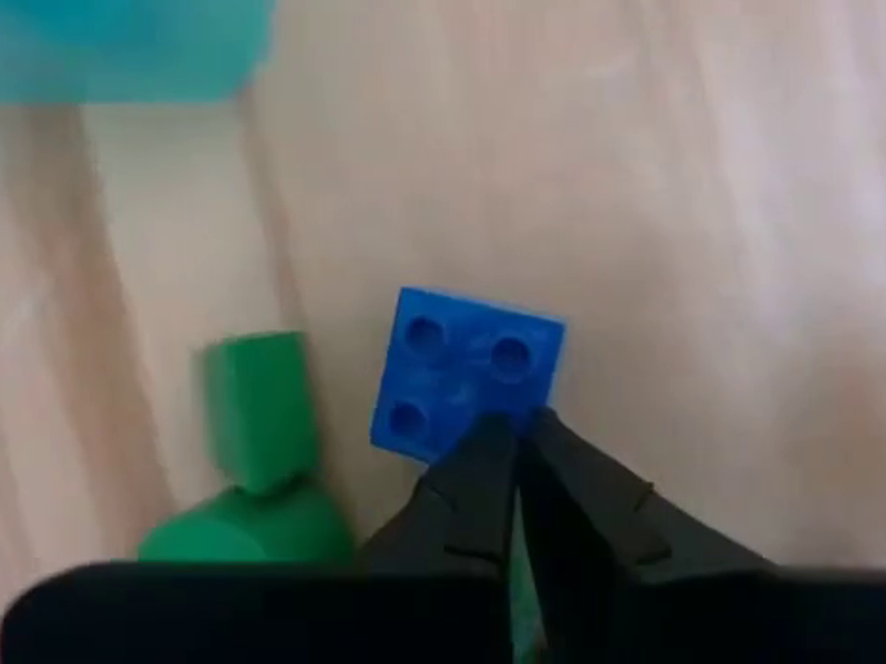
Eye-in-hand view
If columns are counted from the image's left edge, is the small blue four-stud block at column 463, row 368's column number minus the green block at column 255, row 427's positive or negative?
A: negative
B: positive
=> B
To push the green block at column 255, row 427 closer to the small blue four-stud block at column 463, row 368, which way in the camera image should the gripper shove it, right or left?
A: left
B: right
=> B
